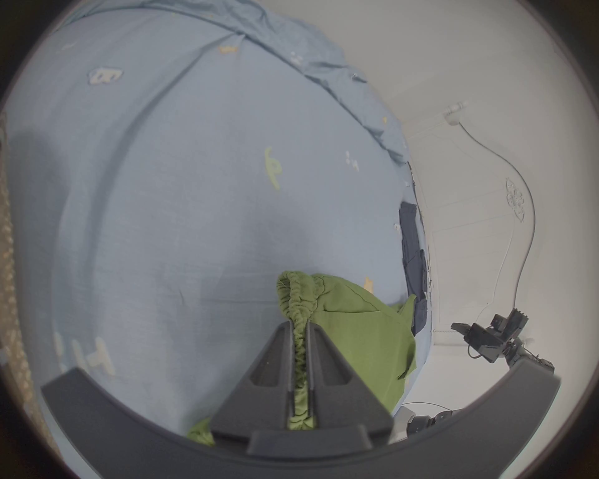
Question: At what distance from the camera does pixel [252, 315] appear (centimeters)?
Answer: 12.3

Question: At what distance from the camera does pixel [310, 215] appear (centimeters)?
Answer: 18.9

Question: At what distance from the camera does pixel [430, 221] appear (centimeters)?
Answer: 74.8

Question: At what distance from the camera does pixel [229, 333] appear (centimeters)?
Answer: 10.8

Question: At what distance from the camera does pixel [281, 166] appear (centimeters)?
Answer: 17.3

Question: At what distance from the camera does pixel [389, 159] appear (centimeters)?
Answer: 53.8

